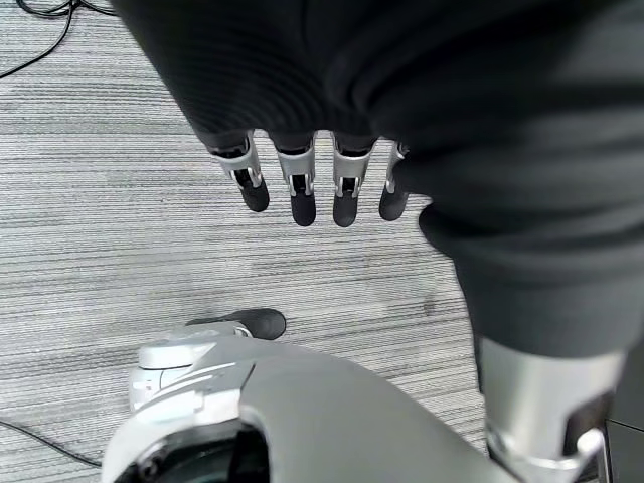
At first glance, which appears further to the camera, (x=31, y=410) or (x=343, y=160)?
(x=31, y=410)

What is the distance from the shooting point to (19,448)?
0.47 meters

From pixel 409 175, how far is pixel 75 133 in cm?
62.8

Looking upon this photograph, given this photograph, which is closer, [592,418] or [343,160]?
[592,418]

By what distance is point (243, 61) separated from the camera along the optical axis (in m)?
0.07

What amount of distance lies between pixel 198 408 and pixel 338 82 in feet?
0.35

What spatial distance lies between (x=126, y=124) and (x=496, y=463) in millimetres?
639

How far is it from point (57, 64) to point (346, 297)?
2.004ft

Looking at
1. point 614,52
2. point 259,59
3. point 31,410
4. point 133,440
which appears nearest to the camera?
point 614,52

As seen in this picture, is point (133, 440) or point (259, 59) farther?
point (133, 440)

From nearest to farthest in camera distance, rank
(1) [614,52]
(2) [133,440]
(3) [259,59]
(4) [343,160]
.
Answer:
(1) [614,52] → (3) [259,59] → (2) [133,440] → (4) [343,160]

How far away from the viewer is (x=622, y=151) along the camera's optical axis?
46 mm

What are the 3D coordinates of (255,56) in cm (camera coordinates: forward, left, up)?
(6.7, 1.5, 4.3)

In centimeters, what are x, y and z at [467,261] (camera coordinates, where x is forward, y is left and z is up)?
(6.3, -2.9, 0.0)

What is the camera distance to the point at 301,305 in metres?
0.58

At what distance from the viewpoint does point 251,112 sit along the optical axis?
8.4cm

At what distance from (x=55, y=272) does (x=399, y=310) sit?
1.936 feet

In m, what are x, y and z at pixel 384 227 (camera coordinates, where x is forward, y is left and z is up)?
(0.634, -0.119, 0.067)

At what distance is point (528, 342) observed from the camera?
66 millimetres

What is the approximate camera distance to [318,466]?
0.262ft

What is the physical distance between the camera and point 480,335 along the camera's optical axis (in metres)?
0.08

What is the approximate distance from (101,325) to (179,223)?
7.86 inches

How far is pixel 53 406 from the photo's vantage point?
48.1 centimetres
